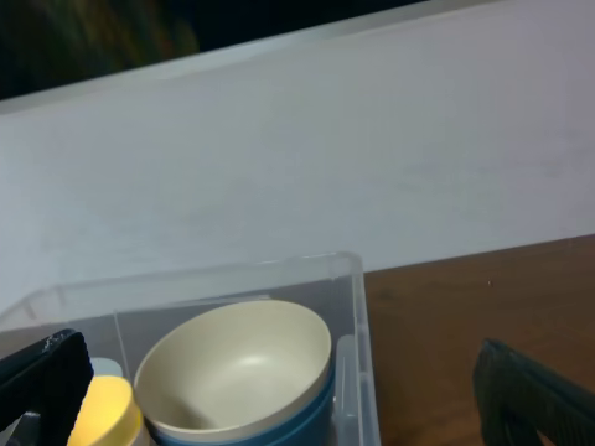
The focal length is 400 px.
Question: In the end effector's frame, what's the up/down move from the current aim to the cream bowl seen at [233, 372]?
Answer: 0.233 metres down

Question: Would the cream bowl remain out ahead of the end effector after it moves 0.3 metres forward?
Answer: no

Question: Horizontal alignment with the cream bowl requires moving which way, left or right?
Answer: left

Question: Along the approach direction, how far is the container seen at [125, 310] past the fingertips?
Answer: 0.308 metres

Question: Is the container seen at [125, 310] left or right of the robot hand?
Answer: left

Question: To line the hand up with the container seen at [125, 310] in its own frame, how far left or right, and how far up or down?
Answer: 0.176 metres left, 0.216 metres down

